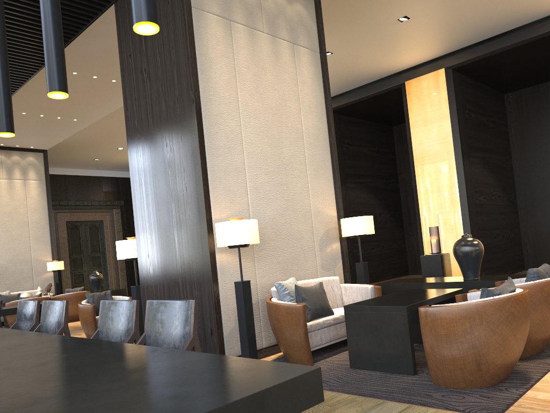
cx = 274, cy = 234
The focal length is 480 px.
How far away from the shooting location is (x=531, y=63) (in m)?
9.16

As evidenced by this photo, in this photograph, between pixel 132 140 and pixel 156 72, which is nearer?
pixel 156 72

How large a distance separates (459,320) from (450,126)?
694 cm

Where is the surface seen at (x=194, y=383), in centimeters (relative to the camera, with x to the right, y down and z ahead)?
(-21, 39, 126)

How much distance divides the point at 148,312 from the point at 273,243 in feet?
7.80

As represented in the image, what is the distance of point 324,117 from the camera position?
5.78 metres

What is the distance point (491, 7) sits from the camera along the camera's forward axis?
7258 mm

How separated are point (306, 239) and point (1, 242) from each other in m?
8.96

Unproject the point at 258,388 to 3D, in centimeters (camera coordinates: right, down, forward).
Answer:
(-4, 37, 115)

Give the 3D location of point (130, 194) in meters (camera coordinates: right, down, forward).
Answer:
(-5.18, -1.44, 17.01)

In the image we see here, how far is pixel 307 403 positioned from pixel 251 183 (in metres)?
3.69

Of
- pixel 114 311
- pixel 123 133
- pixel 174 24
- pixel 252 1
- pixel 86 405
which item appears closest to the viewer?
pixel 86 405

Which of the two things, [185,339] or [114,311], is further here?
[114,311]

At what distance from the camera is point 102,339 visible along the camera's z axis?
3.03 meters

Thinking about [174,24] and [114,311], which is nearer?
[114,311]

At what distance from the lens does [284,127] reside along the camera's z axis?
17.2ft

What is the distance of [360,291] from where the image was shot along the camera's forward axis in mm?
5182

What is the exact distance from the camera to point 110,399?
1.18 m

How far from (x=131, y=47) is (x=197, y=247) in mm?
2341

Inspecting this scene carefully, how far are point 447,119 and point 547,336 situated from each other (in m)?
6.29

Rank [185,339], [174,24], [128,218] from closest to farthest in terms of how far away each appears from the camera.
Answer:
[185,339] < [174,24] < [128,218]

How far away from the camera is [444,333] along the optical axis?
10.0ft

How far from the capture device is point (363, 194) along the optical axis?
11781 millimetres
